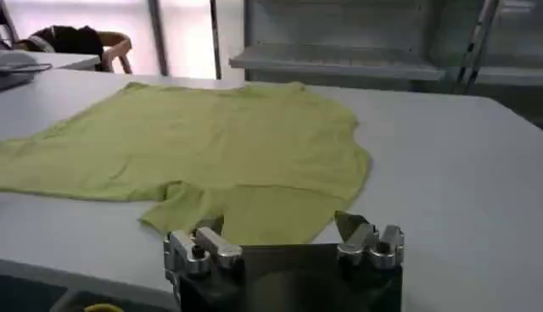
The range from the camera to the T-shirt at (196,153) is 16.0 inches.
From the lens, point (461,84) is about 40.7 inches away.
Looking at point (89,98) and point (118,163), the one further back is point (89,98).
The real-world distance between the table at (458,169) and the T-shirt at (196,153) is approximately 14.3 inches.
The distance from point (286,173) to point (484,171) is 10.5 inches.
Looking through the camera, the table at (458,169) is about 14.8 inches away.
